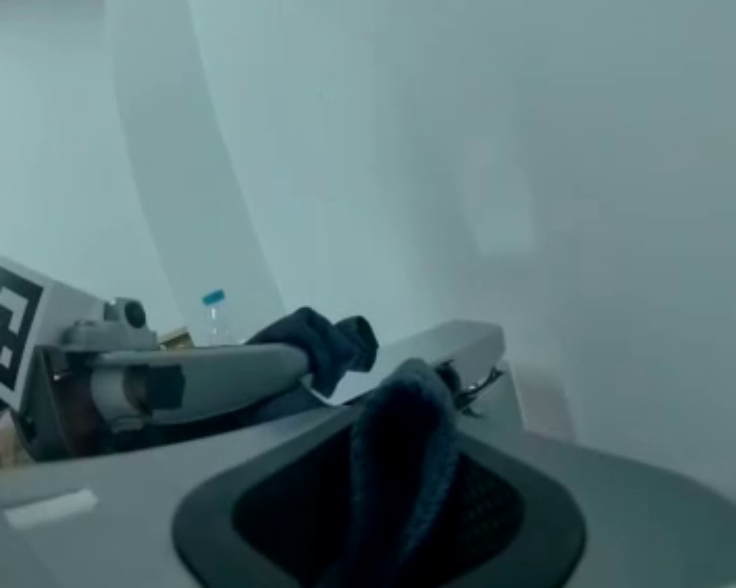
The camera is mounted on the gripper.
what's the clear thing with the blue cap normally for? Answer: holding a drink, such as water
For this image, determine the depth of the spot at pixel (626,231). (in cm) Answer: 11.7cm
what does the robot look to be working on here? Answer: probably handling dark cloth
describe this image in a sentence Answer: A tilted, bluish view past a grey surface with a dark rounded-edge panel, with dark blue fabric, a pale arm-like part, a black-and-white marker and a blue-capped clear bottle in front of pale walls.
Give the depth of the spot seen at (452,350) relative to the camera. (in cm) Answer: 14.0cm
